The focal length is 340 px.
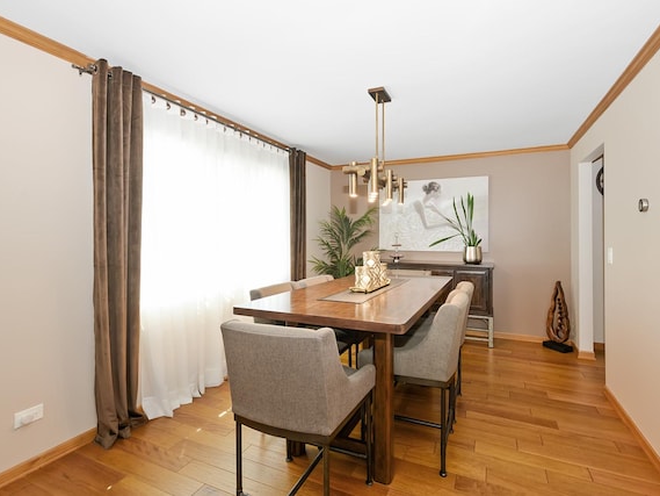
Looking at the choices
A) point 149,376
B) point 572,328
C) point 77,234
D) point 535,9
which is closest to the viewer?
point 535,9

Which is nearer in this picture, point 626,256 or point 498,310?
point 626,256

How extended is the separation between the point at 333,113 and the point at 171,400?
2.70 metres

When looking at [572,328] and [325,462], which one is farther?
[572,328]

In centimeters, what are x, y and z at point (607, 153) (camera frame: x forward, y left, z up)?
(260, -220, 74)

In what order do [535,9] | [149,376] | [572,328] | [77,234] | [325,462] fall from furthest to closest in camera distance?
[572,328] > [149,376] > [77,234] > [535,9] > [325,462]

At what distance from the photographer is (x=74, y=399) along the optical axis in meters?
2.16

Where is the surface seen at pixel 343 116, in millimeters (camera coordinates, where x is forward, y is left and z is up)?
(3134, -133, 1206)

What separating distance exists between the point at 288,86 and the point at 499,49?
143 cm

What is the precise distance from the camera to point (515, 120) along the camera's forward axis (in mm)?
3118

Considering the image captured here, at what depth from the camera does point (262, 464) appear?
197 cm

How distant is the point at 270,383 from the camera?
143 centimetres

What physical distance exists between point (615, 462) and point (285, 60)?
308 centimetres

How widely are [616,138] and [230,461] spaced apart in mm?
3389

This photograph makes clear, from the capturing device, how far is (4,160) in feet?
6.15

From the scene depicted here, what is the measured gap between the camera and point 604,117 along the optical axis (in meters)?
2.65

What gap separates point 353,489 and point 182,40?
2598mm

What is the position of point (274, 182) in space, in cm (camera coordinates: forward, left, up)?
(389, 62, 74)

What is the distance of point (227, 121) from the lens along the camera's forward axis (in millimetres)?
3226

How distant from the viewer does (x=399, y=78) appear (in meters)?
2.37

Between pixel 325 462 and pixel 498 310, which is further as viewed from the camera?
pixel 498 310

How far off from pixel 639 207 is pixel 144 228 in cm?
327

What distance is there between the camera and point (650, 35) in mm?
1810
